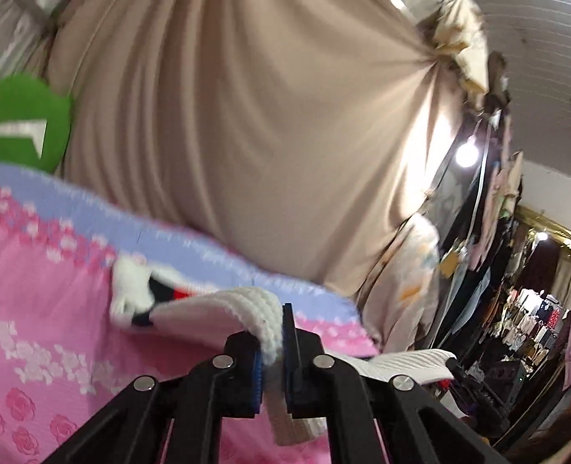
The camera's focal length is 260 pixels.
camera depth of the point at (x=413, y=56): 78.2 centimeters.
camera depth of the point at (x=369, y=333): 94.2 centimeters.
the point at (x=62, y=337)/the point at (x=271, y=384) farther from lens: The point at (x=62, y=337).
